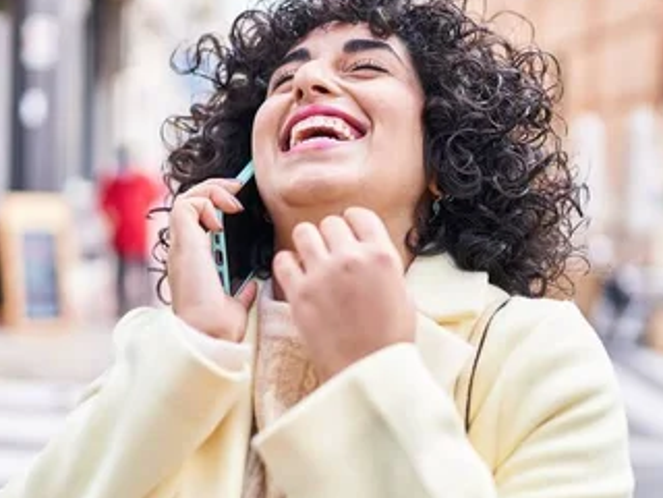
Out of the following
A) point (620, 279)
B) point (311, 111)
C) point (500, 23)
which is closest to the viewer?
point (311, 111)

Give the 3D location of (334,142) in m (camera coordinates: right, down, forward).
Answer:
(0.00, -0.13, 1.63)

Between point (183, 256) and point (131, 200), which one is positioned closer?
point (183, 256)

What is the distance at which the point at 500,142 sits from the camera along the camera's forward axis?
1813 mm

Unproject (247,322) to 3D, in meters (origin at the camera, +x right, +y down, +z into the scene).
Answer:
(-0.11, 0.09, 1.65)

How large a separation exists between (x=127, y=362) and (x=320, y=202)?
308 millimetres

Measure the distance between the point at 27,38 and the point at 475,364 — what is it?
50.7 ft

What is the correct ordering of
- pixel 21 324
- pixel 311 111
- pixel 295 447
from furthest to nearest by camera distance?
pixel 21 324
pixel 311 111
pixel 295 447

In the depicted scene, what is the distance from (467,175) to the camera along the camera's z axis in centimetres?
175

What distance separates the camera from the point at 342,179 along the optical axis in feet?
5.27

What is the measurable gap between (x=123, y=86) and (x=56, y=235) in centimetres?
1260

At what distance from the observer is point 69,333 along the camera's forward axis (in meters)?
12.7

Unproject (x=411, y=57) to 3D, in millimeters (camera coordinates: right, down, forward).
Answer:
(106, -256, 1771)

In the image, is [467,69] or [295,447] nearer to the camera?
[295,447]

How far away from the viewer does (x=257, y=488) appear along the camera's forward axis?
154 cm

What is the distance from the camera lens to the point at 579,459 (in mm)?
1483

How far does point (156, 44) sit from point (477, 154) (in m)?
32.0

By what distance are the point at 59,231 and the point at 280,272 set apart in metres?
11.8

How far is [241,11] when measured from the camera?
2.03m

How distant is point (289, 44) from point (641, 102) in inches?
1029

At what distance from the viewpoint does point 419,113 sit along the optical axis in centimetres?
174

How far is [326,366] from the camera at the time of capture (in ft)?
4.71
